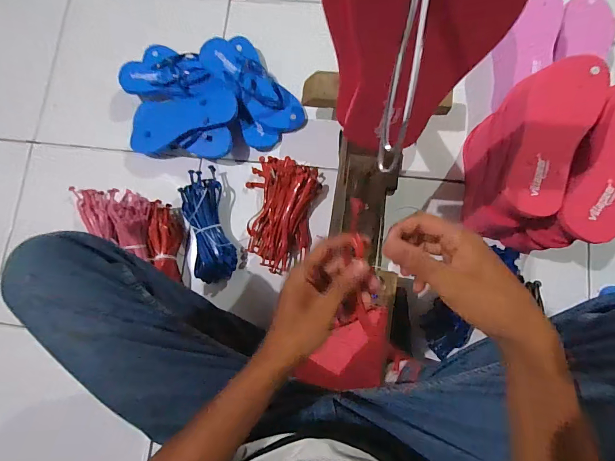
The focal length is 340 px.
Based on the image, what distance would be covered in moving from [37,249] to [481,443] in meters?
0.528

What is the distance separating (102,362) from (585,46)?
926 mm

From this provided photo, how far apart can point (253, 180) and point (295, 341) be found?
1.529 ft

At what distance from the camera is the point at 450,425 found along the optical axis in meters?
0.399

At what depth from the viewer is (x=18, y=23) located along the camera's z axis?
105.6 centimetres

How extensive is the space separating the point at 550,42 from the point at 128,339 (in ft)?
2.749

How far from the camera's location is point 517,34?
0.620m

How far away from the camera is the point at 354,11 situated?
20.7cm

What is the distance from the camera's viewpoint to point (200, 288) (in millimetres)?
693

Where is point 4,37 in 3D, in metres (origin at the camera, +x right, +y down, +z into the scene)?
(-0.929, -0.595, 1.037)

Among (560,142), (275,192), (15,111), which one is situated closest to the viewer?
(560,142)

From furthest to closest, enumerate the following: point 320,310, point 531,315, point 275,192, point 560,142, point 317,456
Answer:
point 275,192 → point 560,142 → point 317,456 → point 320,310 → point 531,315

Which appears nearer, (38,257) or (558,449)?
(558,449)

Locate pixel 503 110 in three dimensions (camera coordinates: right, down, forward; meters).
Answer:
(0.318, -0.196, 0.551)

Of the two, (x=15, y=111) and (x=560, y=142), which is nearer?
(x=560, y=142)

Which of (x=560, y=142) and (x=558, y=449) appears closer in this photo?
(x=558, y=449)

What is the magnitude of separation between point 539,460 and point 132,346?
40.2 cm

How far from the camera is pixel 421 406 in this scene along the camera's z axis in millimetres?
414

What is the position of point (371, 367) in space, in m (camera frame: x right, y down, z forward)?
(0.106, 0.225, 0.555)

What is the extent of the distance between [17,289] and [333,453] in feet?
1.204

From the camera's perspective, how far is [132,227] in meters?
0.628

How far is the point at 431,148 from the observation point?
0.707 metres

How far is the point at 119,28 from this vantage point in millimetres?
953
